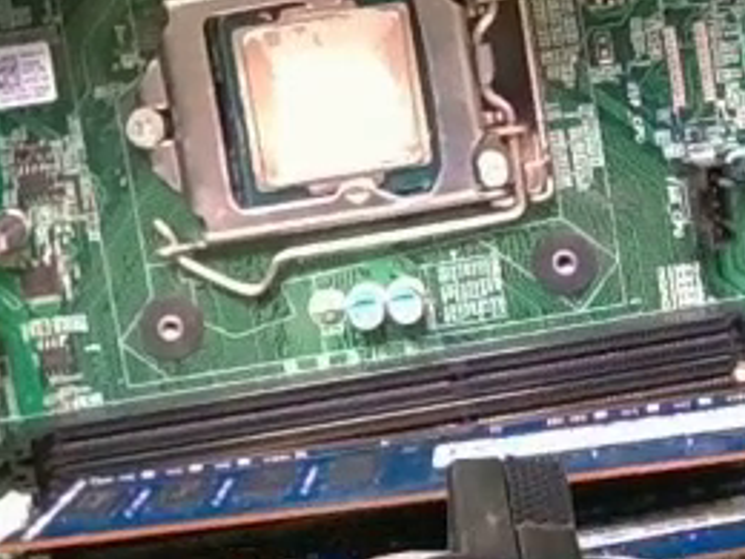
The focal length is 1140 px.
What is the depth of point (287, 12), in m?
0.205
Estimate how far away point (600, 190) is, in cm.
21.2
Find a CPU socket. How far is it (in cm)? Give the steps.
Location: (336, 110)
Endpoints: (150, 161), (537, 79)
Apparent size = √((537 - 150)² + (161 - 79)²) = 396 px
Physical size ≈ 7.3 cm
Distance from the camera = focal length · physical size / apparent size = 1140 · 7.3 / 396 = 21.0 cm
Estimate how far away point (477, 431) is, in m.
0.203
